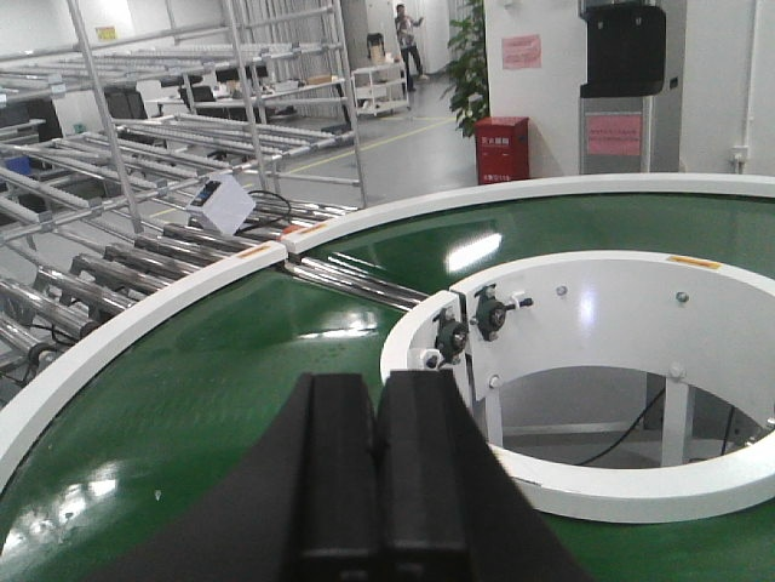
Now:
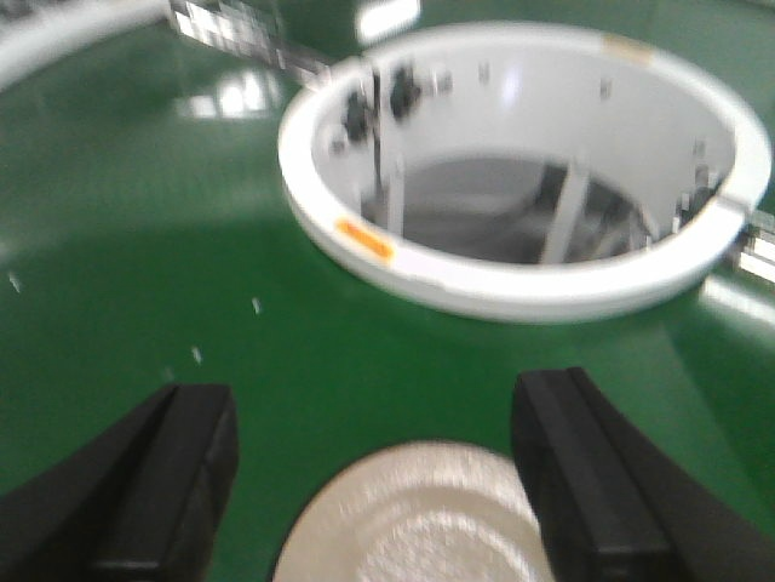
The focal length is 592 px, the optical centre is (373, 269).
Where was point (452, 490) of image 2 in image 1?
out of view
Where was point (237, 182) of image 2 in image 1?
hidden
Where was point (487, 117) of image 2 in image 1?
[571, 330]
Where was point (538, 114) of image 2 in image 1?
[621, 325]
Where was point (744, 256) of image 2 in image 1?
out of view
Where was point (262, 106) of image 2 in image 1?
[363, 334]
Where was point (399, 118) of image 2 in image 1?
[486, 336]
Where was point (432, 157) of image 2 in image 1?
[523, 370]
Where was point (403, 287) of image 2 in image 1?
hidden
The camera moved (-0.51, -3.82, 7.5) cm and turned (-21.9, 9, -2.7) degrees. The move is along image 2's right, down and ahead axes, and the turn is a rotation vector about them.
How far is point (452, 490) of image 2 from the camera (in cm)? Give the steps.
In image 1: out of view, so can't triangulate
Estimated depth ≈ 43.5 cm
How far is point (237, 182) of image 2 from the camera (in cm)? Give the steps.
In image 1: hidden, so can't triangulate
Estimated depth ≈ 75.5 cm
